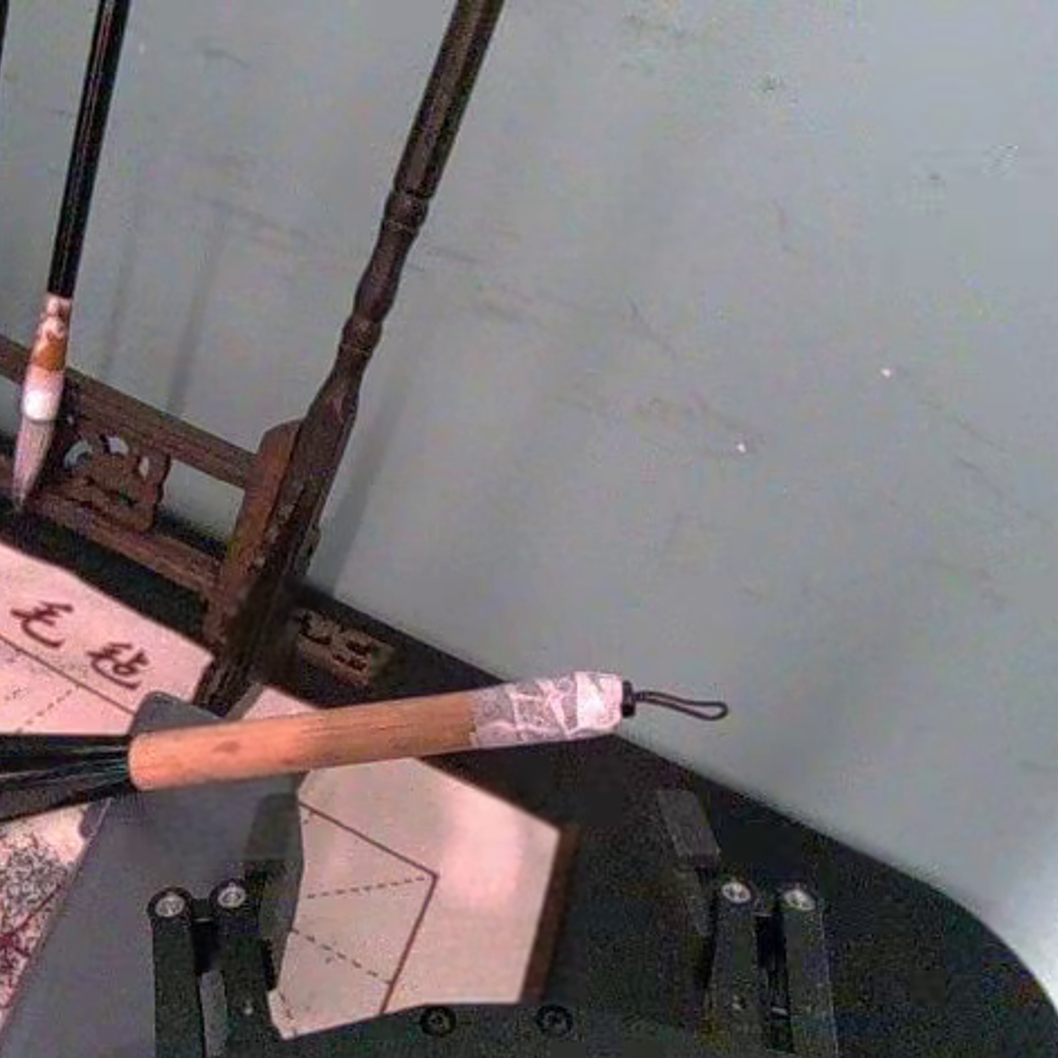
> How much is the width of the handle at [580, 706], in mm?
About 13 mm across.
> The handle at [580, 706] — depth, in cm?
19.1 cm, roughly.
